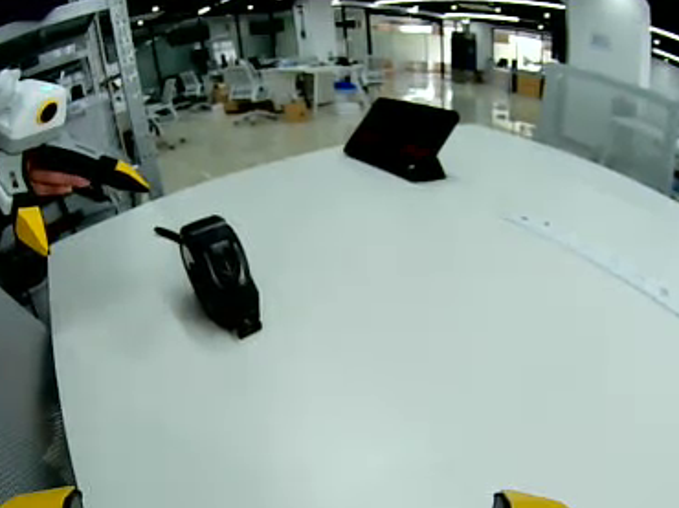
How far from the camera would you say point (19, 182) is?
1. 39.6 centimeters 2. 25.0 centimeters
2.
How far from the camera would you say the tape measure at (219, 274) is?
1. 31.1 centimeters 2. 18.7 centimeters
1.
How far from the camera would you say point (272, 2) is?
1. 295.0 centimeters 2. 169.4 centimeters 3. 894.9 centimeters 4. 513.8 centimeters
4.
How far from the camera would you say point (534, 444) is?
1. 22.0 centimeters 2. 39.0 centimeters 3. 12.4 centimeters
1.
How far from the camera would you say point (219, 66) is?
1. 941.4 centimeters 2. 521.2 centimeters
2.
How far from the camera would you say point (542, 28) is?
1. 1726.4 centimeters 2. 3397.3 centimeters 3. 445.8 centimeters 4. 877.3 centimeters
3.
